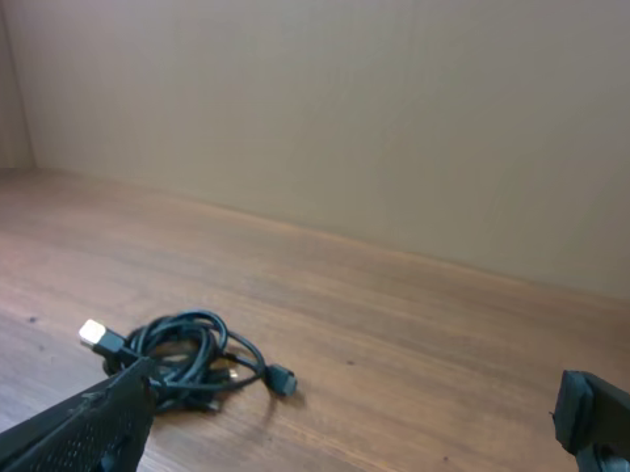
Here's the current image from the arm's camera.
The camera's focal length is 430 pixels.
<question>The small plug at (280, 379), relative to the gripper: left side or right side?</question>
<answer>Left, I think.</answer>
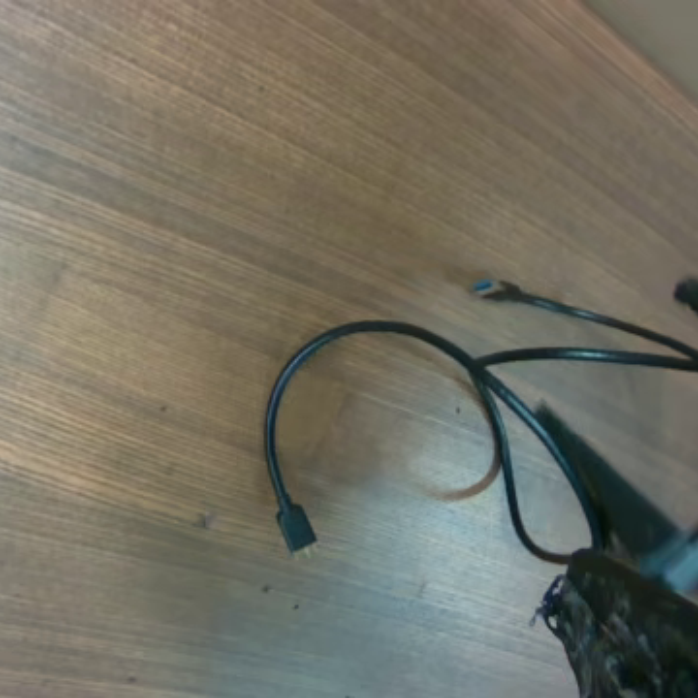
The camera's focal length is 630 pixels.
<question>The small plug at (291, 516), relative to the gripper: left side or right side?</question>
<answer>Right, I think.</answer>
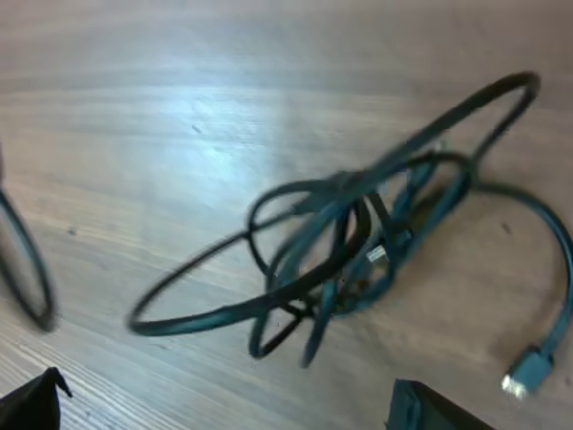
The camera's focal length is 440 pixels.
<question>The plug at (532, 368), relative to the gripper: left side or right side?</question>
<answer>Right, I think.</answer>
